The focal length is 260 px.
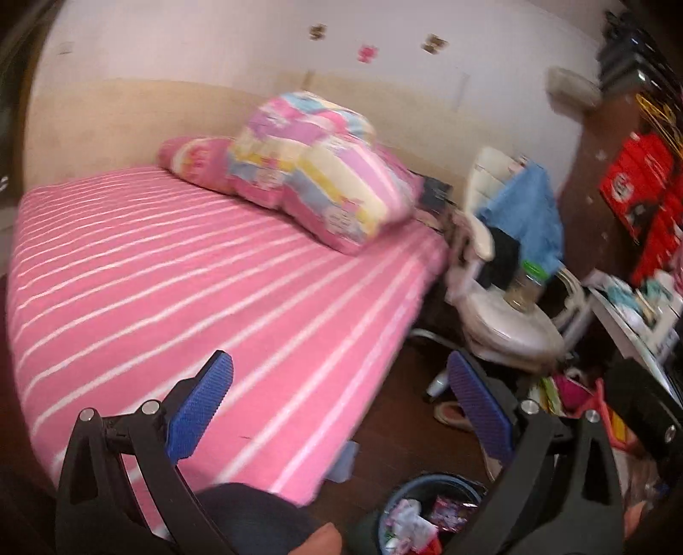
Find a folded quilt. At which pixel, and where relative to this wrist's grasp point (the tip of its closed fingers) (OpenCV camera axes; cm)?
[316,170], offset (-6.9, -35.1, 59.3)

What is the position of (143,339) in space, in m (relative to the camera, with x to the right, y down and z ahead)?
(-0.300, 0.094, 0.311)

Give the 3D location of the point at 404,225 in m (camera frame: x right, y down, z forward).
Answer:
(0.317, -0.256, 1.233)

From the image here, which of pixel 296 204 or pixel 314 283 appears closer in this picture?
pixel 314 283

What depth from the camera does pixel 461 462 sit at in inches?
29.05

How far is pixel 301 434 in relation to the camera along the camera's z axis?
316 millimetres

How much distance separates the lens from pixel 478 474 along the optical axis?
69.0 centimetres

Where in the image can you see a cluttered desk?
(631, 316)

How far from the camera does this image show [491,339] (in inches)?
27.90

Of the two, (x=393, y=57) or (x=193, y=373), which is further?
(x=393, y=57)

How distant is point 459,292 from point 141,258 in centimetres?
94.6

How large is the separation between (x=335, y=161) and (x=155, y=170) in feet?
3.38

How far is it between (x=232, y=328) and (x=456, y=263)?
0.97m

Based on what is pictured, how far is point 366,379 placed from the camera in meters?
0.48

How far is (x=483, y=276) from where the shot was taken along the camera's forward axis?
928 millimetres

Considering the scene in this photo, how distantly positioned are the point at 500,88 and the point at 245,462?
7.099ft

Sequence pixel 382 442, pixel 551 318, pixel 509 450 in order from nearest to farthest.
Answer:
pixel 509 450
pixel 382 442
pixel 551 318

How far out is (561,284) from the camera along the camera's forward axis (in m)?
0.90

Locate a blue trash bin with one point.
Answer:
(431, 512)

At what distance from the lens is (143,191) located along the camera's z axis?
0.77 metres
